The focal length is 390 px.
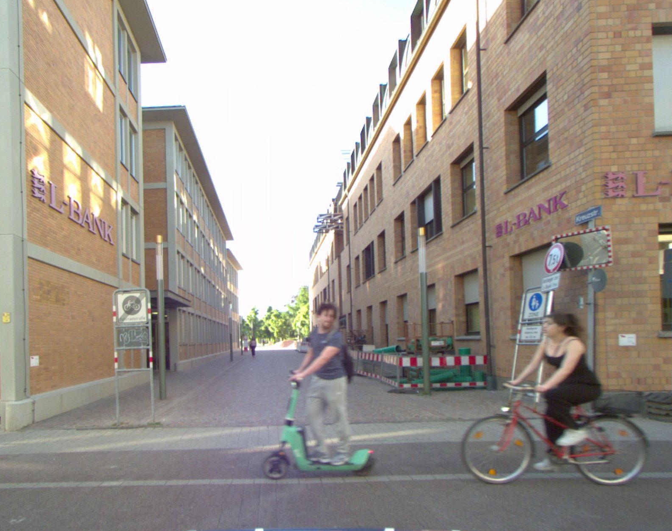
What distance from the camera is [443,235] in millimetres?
14863

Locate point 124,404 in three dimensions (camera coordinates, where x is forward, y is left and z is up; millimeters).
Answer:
(9036, 5698, -3668)

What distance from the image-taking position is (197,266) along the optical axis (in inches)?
997

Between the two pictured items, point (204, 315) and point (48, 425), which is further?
point (204, 315)

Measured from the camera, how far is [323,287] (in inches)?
1829

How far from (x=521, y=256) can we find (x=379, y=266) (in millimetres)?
12600

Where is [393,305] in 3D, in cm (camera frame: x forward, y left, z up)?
(2018, -267, -210)

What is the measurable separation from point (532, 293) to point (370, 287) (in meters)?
14.5

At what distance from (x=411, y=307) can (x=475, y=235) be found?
5819 mm

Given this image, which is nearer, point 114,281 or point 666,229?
point 666,229

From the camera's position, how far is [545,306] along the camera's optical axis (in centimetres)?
861

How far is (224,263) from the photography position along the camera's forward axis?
4024cm

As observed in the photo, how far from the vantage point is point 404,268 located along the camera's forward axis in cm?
1876

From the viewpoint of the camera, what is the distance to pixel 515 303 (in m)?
10.8

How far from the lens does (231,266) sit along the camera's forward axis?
2064 inches

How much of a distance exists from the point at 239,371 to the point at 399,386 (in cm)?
932

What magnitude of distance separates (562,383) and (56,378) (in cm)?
931

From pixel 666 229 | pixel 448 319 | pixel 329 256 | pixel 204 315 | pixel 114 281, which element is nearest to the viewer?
pixel 666 229

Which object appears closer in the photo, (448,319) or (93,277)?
(93,277)

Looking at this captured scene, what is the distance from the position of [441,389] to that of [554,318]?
3.67m

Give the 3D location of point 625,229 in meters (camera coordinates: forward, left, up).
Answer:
(8.54, -5.14, 0.52)

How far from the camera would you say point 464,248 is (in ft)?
44.0

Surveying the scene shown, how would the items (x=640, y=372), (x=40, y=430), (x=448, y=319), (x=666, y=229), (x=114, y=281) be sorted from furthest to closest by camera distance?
(x=448, y=319) → (x=114, y=281) → (x=666, y=229) → (x=640, y=372) → (x=40, y=430)
